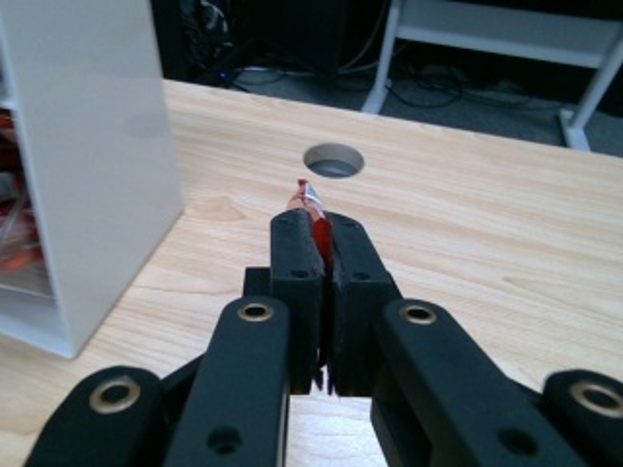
Please tell me the depth of the spot at pixel (92, 329) as seen from the camera. No need to be exact.

218 mm, roughly.

Work out how far the spot at pixel (437, 335) is from the spot at pixel (211, 152). No need to be exact.

They're about 310 mm apart.

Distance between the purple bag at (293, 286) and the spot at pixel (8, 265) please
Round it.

I'd need a view that shows the purple bag, and this one doesn't.

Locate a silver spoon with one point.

I can't spot any silver spoon.

